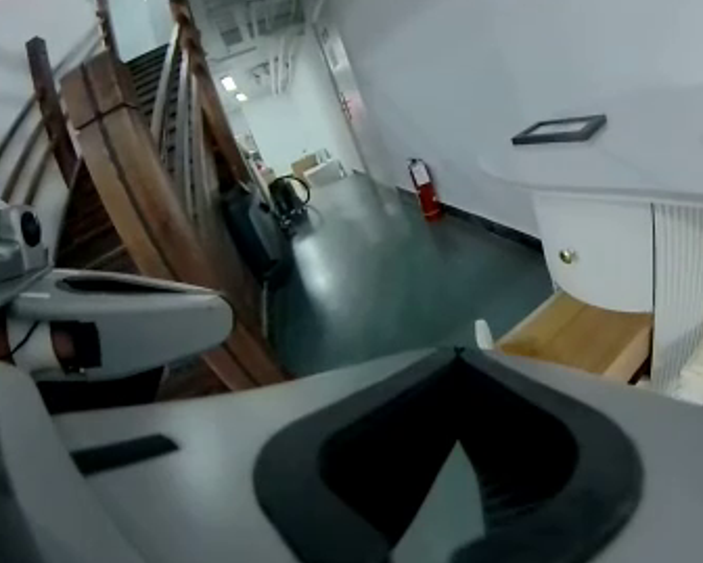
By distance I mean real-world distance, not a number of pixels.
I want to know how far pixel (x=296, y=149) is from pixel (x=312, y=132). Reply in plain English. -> distance from pixel (x=296, y=149) to pixel (x=312, y=132) is roughly 1.0ft
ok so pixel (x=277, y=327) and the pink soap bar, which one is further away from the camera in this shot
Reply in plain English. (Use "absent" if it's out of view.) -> absent
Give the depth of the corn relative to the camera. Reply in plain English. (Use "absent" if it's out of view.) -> absent
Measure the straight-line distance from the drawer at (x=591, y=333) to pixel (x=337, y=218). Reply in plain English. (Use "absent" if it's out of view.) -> distance from the drawer at (x=591, y=333) to pixel (x=337, y=218) is roughly 9.0ft
